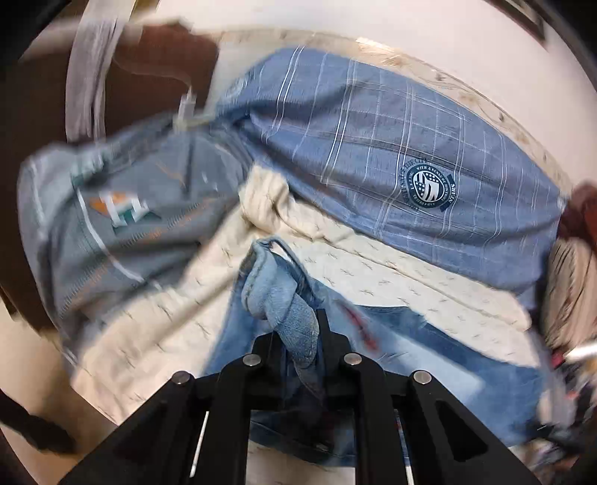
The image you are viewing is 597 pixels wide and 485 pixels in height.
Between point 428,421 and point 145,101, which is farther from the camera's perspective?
point 145,101

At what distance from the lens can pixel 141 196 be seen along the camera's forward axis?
0.256 meters

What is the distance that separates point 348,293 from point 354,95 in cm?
46.4

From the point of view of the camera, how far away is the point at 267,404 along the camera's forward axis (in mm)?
64

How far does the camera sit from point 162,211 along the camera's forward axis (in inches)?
10.49

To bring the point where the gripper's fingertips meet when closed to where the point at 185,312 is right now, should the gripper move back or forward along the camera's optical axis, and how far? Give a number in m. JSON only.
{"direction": "forward", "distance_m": 0.115}

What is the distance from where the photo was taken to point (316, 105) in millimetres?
460

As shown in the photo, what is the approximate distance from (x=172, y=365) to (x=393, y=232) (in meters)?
0.491

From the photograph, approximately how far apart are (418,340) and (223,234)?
0.329 meters

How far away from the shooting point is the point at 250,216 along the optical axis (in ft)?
1.265

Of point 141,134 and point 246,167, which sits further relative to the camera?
point 246,167

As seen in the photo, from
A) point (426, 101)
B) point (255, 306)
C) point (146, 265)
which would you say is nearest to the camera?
point (255, 306)

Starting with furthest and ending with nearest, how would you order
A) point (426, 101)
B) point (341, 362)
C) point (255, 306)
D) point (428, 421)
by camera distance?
point (426, 101)
point (255, 306)
point (341, 362)
point (428, 421)

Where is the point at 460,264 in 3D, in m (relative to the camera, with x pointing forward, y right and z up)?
(0.462, 0.402, -0.020)

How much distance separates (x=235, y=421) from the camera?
4.8 centimetres

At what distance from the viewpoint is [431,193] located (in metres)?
0.457

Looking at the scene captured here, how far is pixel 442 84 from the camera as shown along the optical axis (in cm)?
47.4

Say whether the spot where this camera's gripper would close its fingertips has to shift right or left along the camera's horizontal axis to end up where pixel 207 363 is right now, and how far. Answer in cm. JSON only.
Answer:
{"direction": "left", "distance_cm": 9.7}

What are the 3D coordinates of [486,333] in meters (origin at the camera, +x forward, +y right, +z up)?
(0.327, 0.383, -0.155)

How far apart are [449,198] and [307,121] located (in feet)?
1.302

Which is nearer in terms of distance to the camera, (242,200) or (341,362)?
(341,362)

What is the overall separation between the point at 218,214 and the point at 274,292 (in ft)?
0.911

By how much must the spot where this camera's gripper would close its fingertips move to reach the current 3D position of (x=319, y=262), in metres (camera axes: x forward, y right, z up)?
(0.270, 0.040, 0.024)

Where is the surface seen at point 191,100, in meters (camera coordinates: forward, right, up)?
(0.418, -0.256, 0.378)

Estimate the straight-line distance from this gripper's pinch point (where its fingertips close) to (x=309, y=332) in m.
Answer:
0.041

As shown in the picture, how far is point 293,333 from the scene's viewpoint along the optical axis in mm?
89

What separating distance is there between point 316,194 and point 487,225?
0.451 metres
